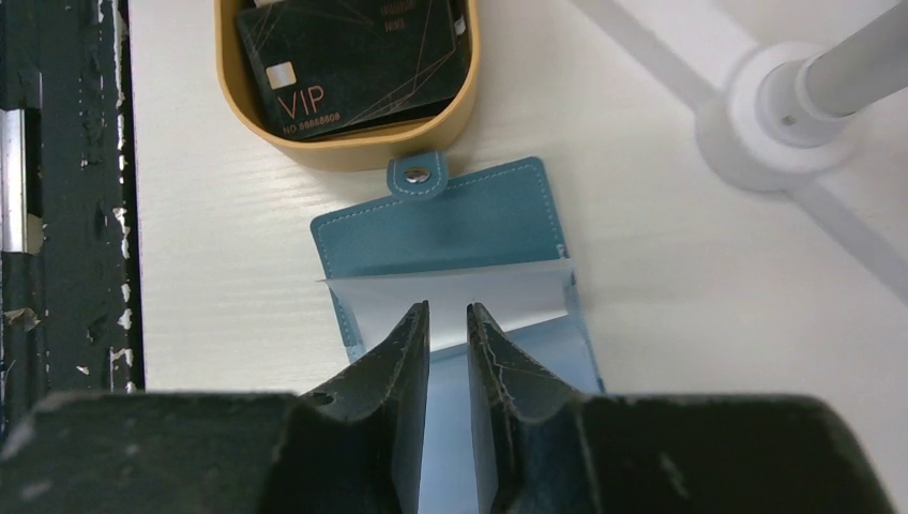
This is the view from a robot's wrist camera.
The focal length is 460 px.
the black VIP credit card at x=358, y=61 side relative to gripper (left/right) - Left.
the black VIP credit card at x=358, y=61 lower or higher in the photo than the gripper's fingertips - Higher.
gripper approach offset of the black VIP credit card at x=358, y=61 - 10.3 centimeters.
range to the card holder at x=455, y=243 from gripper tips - 5.4 centimeters.
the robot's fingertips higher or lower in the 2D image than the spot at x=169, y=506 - Higher.
